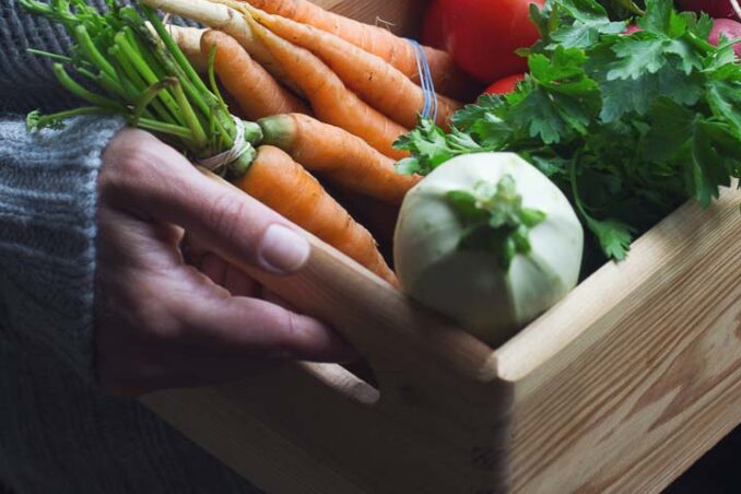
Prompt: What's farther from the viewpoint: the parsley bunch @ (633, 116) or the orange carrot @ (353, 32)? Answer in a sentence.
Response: Of the parsley bunch @ (633, 116) and the orange carrot @ (353, 32), the one farther from the camera is the orange carrot.

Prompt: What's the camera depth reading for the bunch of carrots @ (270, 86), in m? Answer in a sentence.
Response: From the lens, the bunch of carrots @ (270, 86) is about 0.708 m away.

